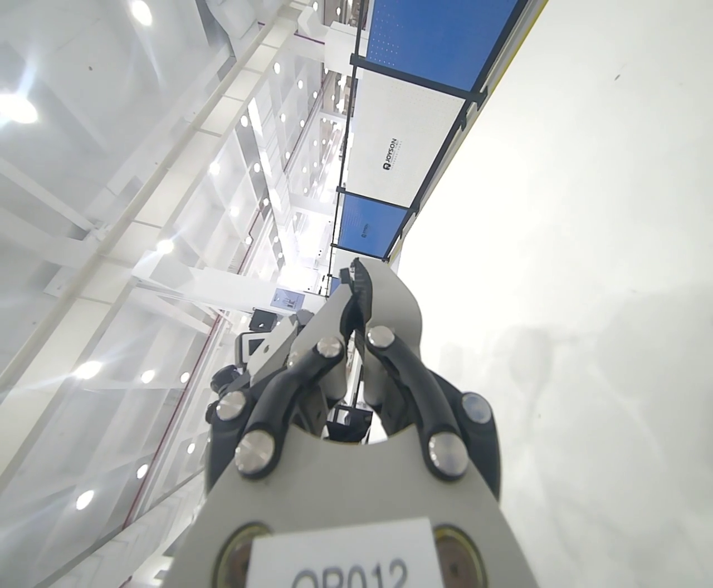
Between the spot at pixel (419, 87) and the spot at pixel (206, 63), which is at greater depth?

the spot at pixel (206, 63)

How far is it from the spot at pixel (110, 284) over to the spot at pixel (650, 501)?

around 6.60 m

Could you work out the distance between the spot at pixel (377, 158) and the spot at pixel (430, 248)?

around 2.48 m

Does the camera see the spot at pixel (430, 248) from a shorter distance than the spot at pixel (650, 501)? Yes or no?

no

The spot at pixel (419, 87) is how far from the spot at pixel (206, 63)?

around 7.35 m

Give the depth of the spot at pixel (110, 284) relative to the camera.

around 4.63 m

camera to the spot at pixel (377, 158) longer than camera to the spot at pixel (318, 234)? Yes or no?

no

